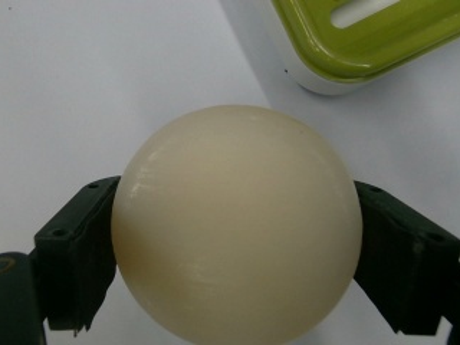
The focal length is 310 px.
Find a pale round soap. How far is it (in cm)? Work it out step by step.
Pixel: (237, 214)
Opposite edges: (112, 225), (361, 225)
Size in the image = 361 - 112 = 249 px
Real size ~ 6.2 cm
Depth = focal length * real size / size in the image = 310 * 6.2 / 249 = 7.7 cm
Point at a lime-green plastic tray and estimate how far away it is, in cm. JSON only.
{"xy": [350, 53], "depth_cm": 10.9}
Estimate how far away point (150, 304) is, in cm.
8.0
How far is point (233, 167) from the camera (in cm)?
7.4
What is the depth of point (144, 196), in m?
0.08
